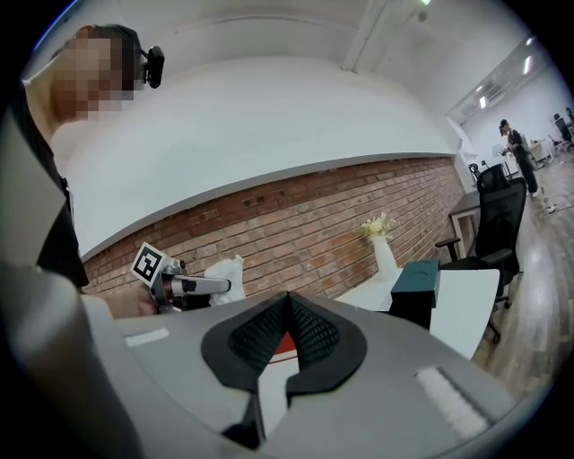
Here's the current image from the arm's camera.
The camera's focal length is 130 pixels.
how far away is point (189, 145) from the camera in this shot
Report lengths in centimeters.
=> 55.1 centimeters
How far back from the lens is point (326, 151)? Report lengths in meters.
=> 0.647 meters
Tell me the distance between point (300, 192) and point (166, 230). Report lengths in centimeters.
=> 77.3 centimeters
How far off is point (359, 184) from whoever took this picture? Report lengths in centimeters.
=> 80.3 centimeters
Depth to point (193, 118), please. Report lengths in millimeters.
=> 586 millimeters
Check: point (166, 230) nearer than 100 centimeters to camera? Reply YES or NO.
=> YES
